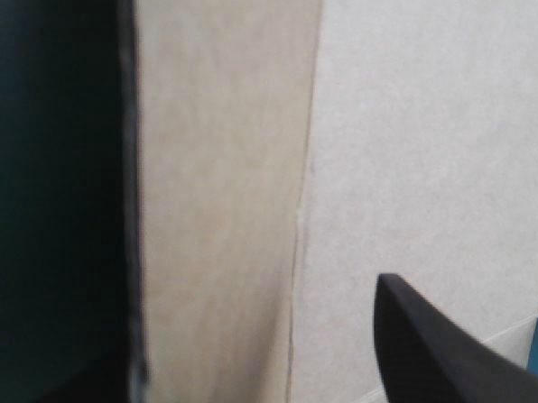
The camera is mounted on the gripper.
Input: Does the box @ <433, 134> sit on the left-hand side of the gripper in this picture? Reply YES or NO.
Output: NO
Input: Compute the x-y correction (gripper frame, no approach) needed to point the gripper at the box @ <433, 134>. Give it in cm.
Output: Right by 5.7 centimeters; up by 3.1 centimeters.
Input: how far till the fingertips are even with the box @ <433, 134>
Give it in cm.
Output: About 7.0 centimeters.
